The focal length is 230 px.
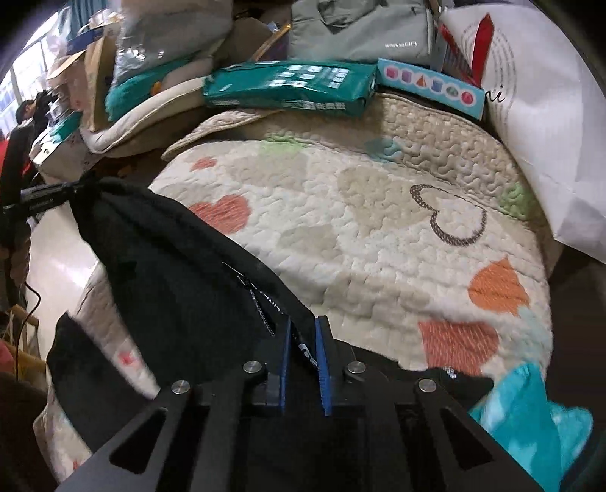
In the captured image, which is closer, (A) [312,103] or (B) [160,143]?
(A) [312,103]

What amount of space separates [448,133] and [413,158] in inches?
3.11

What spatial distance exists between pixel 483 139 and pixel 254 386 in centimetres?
43.4

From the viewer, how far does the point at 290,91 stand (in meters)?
0.295

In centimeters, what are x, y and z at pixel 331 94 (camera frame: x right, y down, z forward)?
(4.7, -24.2, 27.4)

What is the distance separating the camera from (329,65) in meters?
0.303

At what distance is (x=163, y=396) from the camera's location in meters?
0.058

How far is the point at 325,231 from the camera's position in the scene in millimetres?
253

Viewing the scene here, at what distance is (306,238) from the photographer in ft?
0.816

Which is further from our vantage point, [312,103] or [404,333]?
[312,103]

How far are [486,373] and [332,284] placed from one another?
18.7cm

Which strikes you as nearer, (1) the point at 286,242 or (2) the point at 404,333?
(2) the point at 404,333

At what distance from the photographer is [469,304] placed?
0.604ft

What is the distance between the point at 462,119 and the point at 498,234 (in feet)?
0.666

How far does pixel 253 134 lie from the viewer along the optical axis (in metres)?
0.375

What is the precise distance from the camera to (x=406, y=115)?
290mm

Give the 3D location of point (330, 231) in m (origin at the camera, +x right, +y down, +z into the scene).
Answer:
(0.033, -0.033, 0.253)
